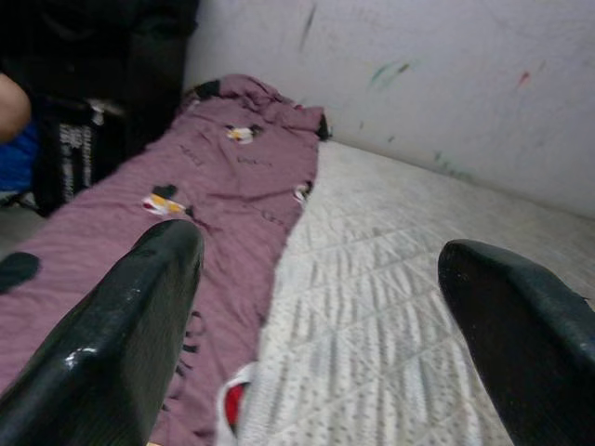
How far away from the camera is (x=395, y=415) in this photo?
1.653 ft

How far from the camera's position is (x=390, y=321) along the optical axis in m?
0.66

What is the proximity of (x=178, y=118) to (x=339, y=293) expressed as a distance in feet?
2.48

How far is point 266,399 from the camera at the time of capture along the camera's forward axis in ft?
1.58

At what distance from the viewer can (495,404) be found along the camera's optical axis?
7.8 centimetres

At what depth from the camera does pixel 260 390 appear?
1.605ft

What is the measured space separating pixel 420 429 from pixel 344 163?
0.85m

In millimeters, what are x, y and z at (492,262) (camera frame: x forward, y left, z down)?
(81, -42, 8)

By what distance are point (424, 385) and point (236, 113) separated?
3.041ft

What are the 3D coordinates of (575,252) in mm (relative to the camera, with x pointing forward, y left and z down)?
(1106, -813, 84)

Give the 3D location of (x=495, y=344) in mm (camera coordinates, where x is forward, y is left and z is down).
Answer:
(77, -40, 25)

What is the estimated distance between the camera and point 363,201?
3.328 feet

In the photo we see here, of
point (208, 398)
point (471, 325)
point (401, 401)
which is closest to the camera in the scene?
point (471, 325)

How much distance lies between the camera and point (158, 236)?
84mm

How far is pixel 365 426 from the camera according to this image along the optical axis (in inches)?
18.99

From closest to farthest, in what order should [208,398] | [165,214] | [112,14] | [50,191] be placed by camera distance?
[208,398], [165,214], [112,14], [50,191]

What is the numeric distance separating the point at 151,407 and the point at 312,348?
0.52 meters

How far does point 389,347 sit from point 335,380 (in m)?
0.12

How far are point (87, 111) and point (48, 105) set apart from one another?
10.6 cm

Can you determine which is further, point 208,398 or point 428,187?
point 428,187

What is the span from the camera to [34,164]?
114.2 cm

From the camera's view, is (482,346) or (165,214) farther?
(165,214)

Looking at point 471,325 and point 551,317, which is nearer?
point 551,317
